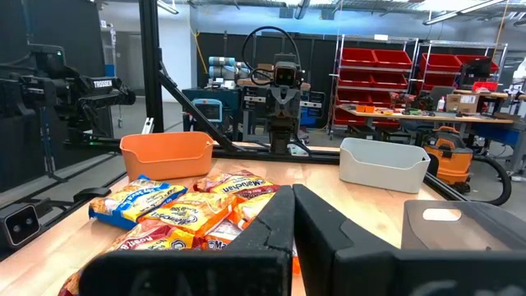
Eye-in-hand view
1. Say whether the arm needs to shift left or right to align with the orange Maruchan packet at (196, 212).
left
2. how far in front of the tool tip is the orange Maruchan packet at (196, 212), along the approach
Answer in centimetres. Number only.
23.6
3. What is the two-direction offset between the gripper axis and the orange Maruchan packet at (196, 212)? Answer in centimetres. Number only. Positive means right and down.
(-11.0, 16.7)
